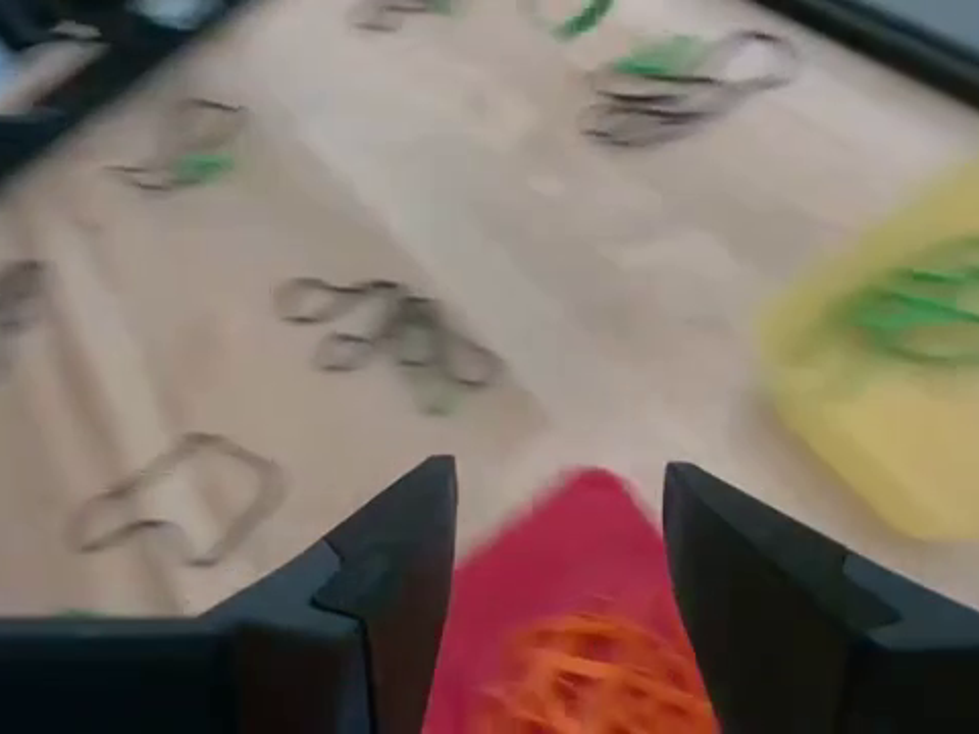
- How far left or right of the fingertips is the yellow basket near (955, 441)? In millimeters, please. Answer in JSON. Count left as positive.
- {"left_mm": -200}
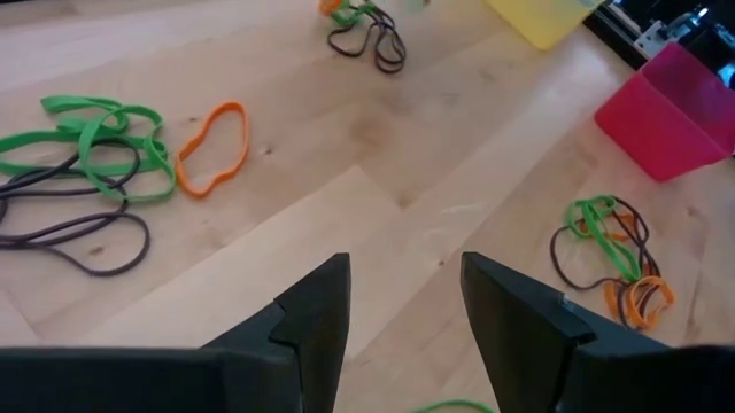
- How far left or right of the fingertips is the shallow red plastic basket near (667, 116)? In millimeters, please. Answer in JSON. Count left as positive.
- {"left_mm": -299}
